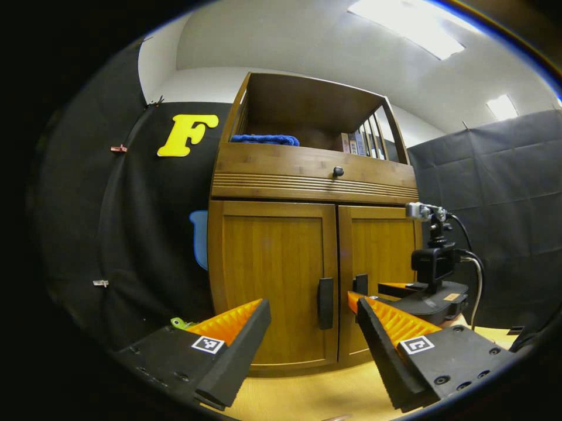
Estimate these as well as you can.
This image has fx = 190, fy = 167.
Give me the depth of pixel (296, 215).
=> 391 millimeters or so.
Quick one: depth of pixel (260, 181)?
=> The depth is 402 millimeters.
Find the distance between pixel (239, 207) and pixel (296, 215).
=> Looks like 120 millimeters.
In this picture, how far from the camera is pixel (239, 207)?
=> About 381 millimeters.
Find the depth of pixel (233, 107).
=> Pixel (233, 107) sits about 472 millimeters away.
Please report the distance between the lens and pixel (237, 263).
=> It's 361 millimeters away.
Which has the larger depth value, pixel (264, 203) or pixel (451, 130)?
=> Pixel (451, 130), it's more distant.
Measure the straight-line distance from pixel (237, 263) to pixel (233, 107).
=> Somewhere around 482 millimeters.
